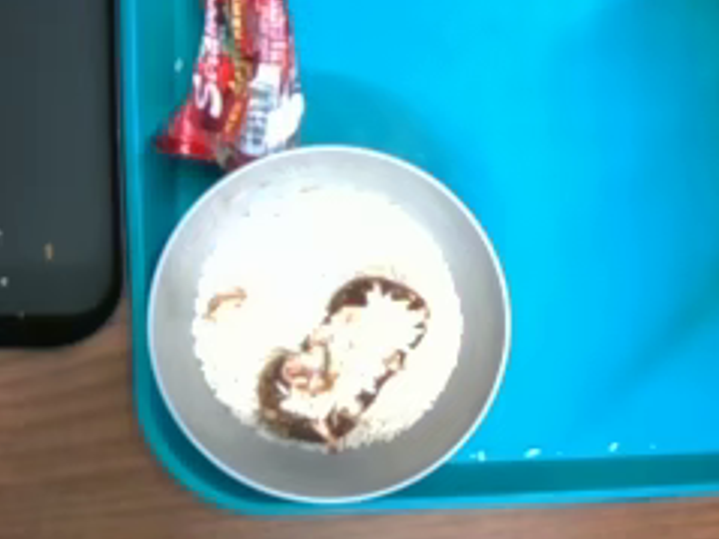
Q1. Not the length, the width: how wide is the white bowl at (275,465)?
1: 4.1 centimetres
2: 7.1 centimetres
3: 12.4 centimetres
A1. 3

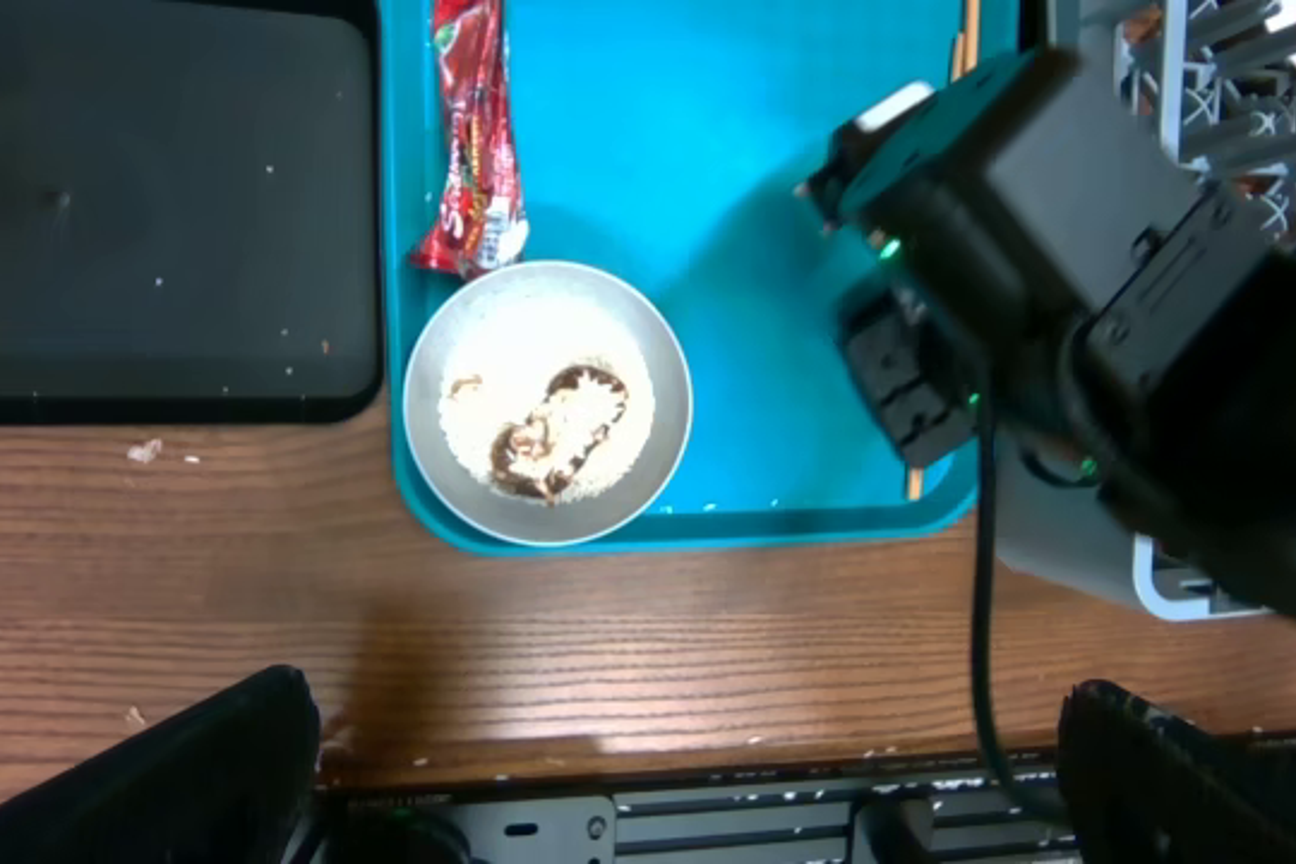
Q2. Not the length, the width: how wide is the bowl at (493,308)?
1: 12.4 centimetres
2: 7.5 centimetres
A2. 1

